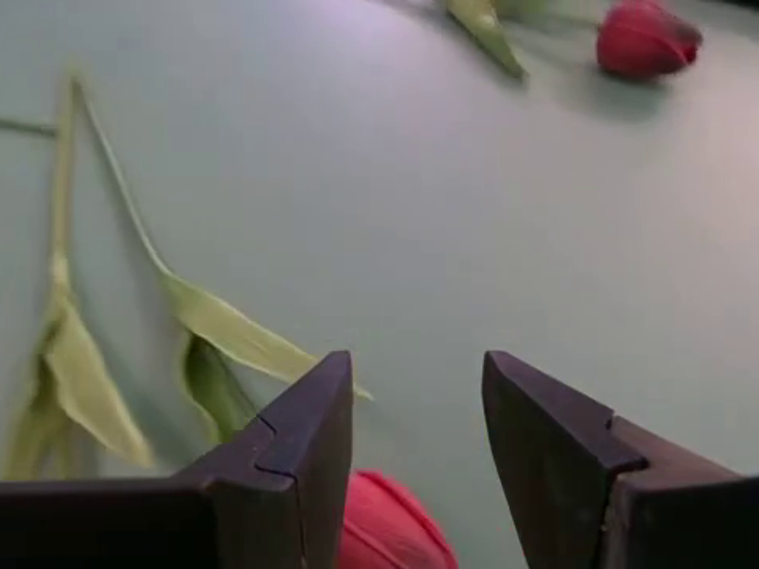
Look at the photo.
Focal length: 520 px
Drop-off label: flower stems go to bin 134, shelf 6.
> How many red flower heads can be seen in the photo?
Two red flower heads can be seen.
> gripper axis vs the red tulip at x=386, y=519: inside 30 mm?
no
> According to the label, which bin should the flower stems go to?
The flower stems should go to bin 134.
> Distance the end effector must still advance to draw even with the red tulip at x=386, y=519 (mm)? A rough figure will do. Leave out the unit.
18
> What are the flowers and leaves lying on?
A plain, pale grey surface
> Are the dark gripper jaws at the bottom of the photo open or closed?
The gripper jaws are open.
